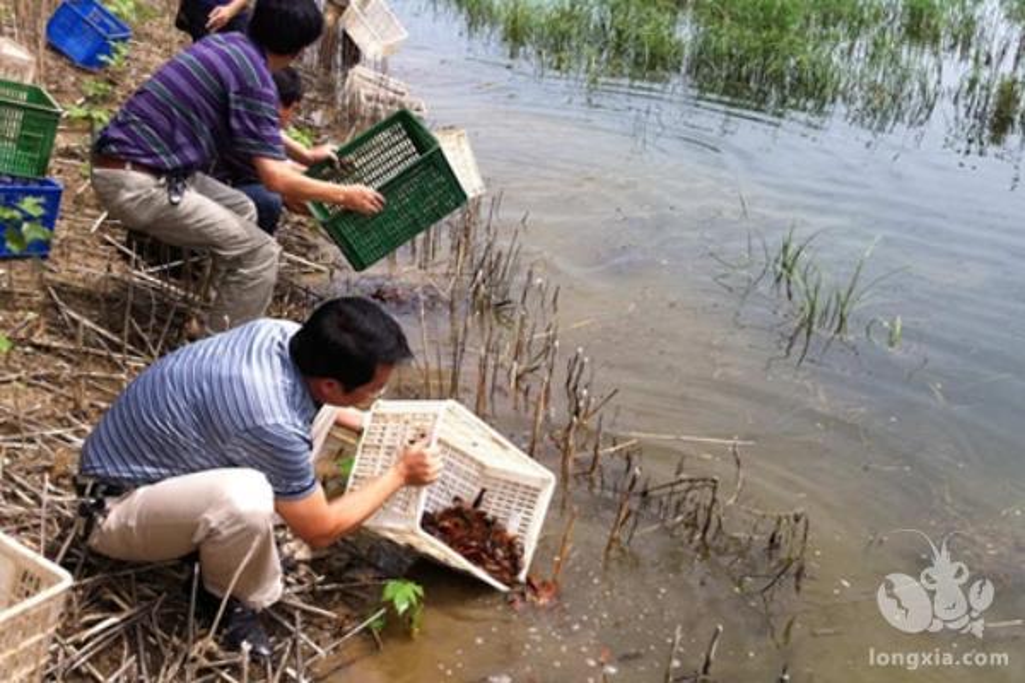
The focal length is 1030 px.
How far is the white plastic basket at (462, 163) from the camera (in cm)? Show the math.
Endpoints: (447, 128), (481, 195)
True size ≈ 39.7 cm
Size in pixels = sqrt((481 - 447)^2 + (195 - 128)^2) = 75 px
Distance = focal length * true size / size in pixels = 1030 * 39.7 / 75 = 545.2 cm
